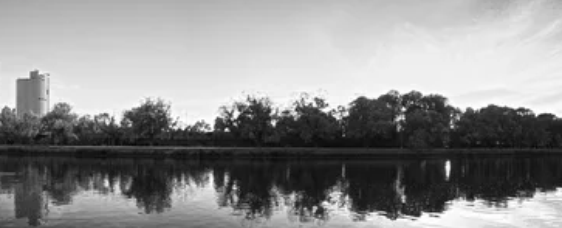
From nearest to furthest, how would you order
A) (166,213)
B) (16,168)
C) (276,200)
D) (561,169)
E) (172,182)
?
(166,213), (276,200), (172,182), (16,168), (561,169)

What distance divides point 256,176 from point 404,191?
19301mm

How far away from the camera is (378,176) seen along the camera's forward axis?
50.3m

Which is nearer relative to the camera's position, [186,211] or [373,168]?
[186,211]

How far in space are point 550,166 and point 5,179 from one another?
8268 centimetres

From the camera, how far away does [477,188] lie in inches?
1508

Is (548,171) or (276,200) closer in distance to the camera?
(276,200)

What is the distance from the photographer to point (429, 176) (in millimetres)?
51029

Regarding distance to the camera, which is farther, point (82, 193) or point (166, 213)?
point (82, 193)

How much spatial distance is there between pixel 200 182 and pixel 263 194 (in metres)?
11.3

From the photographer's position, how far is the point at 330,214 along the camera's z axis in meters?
23.5

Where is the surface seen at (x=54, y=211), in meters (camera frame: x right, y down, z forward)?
(-12.29, 5.34, 23.24)

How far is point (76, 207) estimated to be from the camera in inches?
984

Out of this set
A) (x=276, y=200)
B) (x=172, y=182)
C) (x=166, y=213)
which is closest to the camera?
(x=166, y=213)

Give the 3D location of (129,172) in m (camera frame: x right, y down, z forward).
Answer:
(-18.19, 7.14, 51.58)

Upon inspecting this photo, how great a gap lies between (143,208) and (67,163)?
5281 cm

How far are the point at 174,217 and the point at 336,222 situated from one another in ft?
27.3

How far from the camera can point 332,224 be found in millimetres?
20834

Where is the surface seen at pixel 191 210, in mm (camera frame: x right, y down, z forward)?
(-5145, 5535, 24506)

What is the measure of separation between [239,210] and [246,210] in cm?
45

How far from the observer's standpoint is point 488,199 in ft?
102

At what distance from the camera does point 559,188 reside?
39925mm

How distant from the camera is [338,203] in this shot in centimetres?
2762
